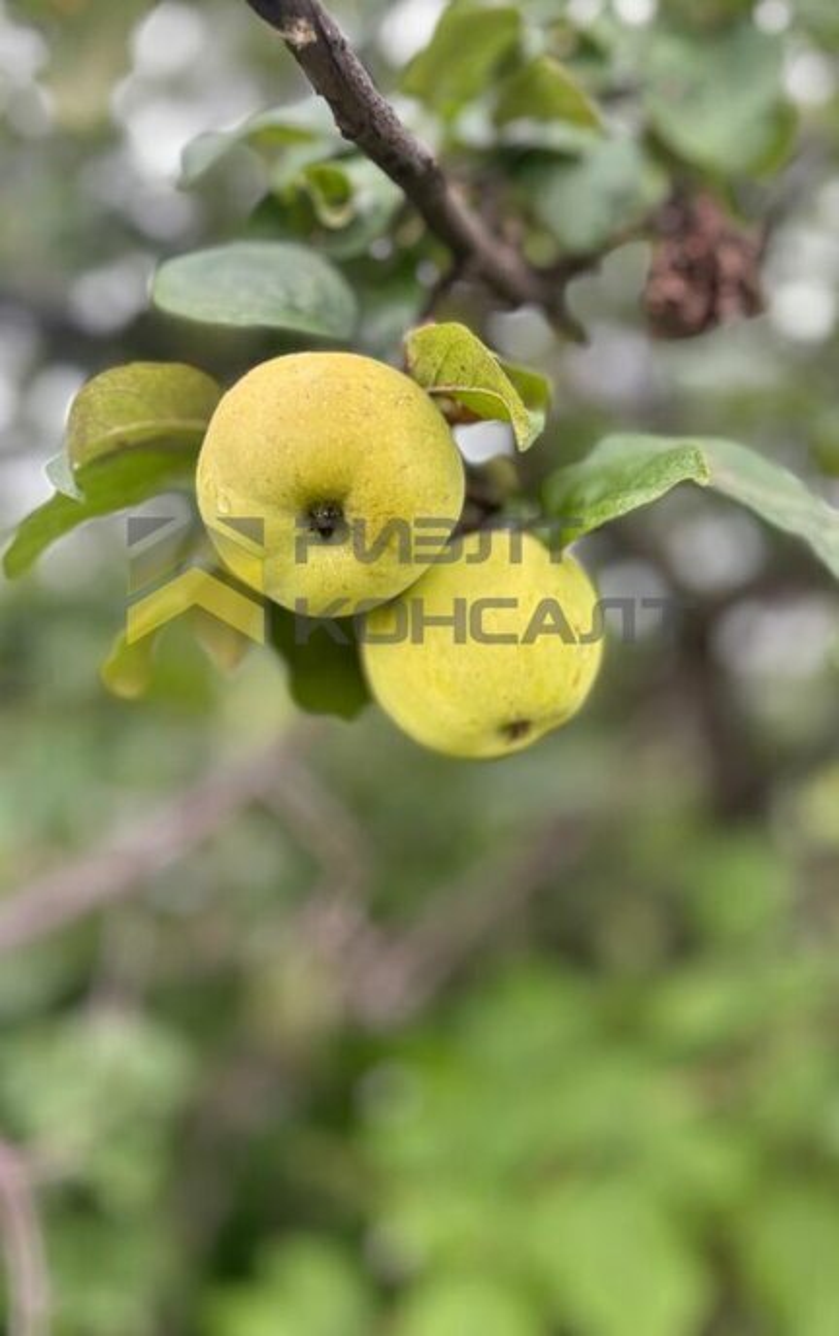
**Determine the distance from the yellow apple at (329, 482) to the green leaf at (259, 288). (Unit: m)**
Around 0.078 m.

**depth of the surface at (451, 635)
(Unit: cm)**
Around 53.9 cm.

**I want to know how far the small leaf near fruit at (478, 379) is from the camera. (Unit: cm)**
Around 50.7 cm.

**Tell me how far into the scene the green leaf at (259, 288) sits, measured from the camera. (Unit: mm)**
Around 558 mm.

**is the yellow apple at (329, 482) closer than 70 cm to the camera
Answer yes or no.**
Yes.

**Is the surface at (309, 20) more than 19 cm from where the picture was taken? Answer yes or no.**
Yes.

